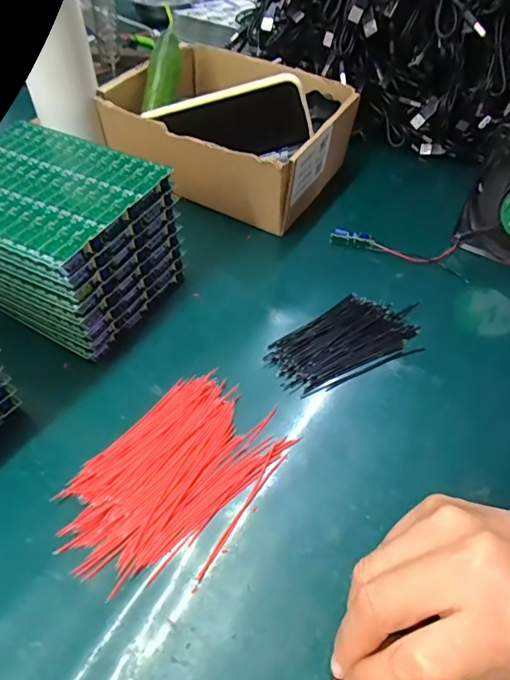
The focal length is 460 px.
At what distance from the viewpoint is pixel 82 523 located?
0.274 meters

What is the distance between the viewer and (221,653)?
23.6 centimetres

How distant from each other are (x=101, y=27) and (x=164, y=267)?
1.341 ft

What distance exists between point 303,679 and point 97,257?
0.882 feet

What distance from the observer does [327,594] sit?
0.255 metres

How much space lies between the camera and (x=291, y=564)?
26.4 centimetres

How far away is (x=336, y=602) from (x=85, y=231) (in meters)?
0.265

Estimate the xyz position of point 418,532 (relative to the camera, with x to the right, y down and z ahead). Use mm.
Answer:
(75, 87, 210)

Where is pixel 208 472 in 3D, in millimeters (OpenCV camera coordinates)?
(-30, 85, 297)

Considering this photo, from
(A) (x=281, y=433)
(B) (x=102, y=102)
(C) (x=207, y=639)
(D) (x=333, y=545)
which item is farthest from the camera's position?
(B) (x=102, y=102)

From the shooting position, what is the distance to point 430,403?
13.50 inches

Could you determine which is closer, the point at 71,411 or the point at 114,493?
the point at 114,493

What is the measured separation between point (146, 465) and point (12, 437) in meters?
0.099

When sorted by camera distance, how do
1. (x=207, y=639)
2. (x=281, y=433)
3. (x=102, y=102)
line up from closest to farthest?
(x=207, y=639) → (x=281, y=433) → (x=102, y=102)

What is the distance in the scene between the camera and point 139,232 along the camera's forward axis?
0.338m

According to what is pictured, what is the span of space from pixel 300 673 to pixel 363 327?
239 mm

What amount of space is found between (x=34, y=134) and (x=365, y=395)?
330mm

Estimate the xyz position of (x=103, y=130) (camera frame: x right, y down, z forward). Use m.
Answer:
(-0.153, -0.211, 0.465)

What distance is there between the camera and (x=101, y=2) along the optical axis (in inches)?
28.79

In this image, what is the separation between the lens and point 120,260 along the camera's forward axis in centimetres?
33.0

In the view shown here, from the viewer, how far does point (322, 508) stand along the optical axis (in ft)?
0.936

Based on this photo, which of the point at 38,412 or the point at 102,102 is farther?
the point at 102,102

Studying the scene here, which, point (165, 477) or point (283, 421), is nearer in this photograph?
point (165, 477)
